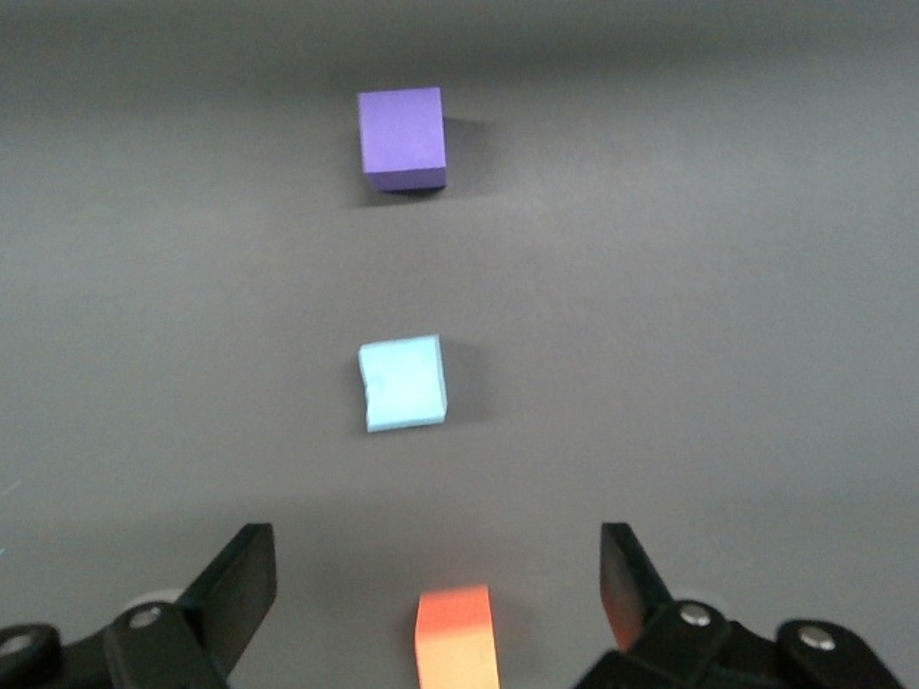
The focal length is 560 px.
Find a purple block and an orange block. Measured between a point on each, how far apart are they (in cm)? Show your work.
Purple block: at (404, 150), depth ≈ 41.3 cm
Orange block: at (454, 632), depth ≈ 43.4 cm
Offset across the image ≈ 37.3 cm
Depth offset = 43.4 − 41.3 = 2.1 cm
Distance = √(offset across the image² + depth offset²) = √(37.3² + 2.1²) = 37.4 cm
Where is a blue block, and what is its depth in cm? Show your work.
Location: (399, 369)
Edges: (398, 341), (408, 425)
Apparent span = √((408 − 398)² + (425 − 341)²) = 85 px
True span ≈ 6.9 cm
Distance = focal length × true span / apparent span = 560 × 6.9 / 85 = 45.5 cm
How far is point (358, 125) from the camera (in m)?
0.471
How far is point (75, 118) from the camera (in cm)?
46.8
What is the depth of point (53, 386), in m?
0.478
